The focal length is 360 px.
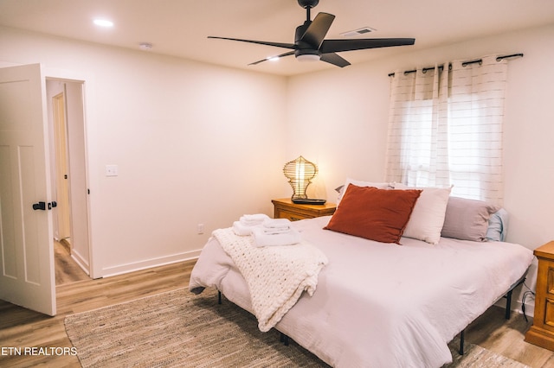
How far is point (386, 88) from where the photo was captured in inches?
159

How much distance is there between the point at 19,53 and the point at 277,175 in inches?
130

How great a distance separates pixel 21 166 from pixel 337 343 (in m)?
2.84

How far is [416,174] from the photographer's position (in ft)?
12.4

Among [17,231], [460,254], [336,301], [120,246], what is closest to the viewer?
[336,301]

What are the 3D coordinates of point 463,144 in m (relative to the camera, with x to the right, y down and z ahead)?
(1.76, -0.37, 3.40)

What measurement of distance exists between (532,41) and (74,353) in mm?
4234

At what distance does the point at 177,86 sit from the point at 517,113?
11.4 ft

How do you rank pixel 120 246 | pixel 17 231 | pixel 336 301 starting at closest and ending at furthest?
pixel 336 301 < pixel 17 231 < pixel 120 246

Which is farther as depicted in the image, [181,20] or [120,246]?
[120,246]

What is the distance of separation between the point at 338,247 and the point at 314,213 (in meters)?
1.57

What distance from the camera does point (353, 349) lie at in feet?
5.94

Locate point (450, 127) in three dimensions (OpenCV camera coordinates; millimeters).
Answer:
(1672, -546, 3482)

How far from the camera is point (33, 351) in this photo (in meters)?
2.47

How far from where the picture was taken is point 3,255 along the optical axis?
324 centimetres

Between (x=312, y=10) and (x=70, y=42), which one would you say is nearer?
(x=312, y=10)

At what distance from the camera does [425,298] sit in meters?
1.95

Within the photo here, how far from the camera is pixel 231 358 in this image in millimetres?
2375

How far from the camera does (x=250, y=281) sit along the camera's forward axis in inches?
98.1

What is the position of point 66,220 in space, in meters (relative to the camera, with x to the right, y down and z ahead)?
(-3.10, 0.54, 5.31)

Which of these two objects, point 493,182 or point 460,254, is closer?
point 460,254

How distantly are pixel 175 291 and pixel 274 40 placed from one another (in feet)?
8.51

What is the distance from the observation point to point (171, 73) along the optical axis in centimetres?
418
